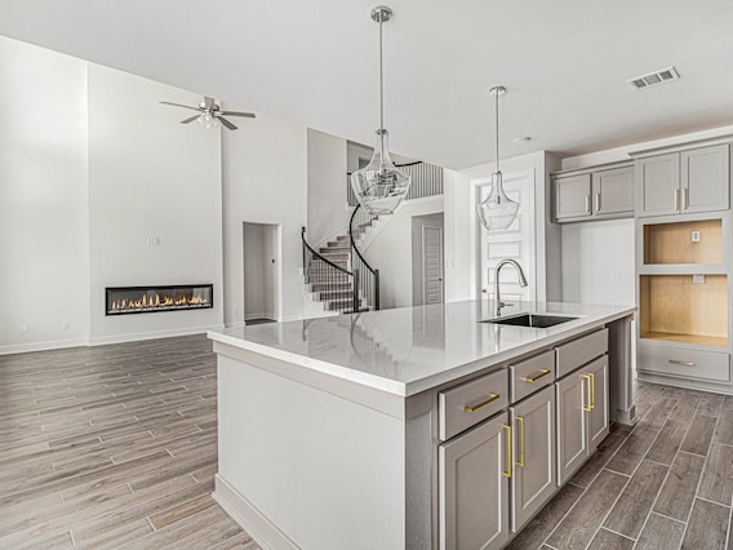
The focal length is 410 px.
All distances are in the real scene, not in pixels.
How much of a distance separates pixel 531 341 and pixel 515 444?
43cm

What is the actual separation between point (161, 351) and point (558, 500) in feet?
18.5

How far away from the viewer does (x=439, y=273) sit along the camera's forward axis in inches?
381

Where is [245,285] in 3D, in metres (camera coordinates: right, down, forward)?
(-2.80, 0.26, 9.51)

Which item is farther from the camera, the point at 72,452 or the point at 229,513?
the point at 72,452

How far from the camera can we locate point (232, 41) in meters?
2.71

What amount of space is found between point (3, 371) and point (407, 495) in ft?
19.3

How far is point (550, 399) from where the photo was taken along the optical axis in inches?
76.8

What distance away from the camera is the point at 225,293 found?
8114 mm

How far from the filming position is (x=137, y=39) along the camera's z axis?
2.66 m

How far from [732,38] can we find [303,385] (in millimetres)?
3477

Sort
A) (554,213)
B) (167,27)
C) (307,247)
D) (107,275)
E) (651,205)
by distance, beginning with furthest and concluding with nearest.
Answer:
(307,247)
(107,275)
(554,213)
(651,205)
(167,27)

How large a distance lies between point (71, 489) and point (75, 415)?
4.69ft

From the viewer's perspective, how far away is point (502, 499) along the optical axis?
1625mm

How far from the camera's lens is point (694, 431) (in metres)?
2.98

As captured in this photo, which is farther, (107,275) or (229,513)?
(107,275)

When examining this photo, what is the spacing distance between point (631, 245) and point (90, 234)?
7.79 meters

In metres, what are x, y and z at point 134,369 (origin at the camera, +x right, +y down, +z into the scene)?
(-2.83, 1.16, 5.02)

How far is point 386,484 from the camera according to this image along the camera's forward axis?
1.31 metres

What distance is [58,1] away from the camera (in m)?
2.28

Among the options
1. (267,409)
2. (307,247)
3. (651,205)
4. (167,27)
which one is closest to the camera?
(267,409)

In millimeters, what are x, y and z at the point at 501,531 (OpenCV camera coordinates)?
(547, 1036, 1627)

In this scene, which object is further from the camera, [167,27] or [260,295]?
[260,295]
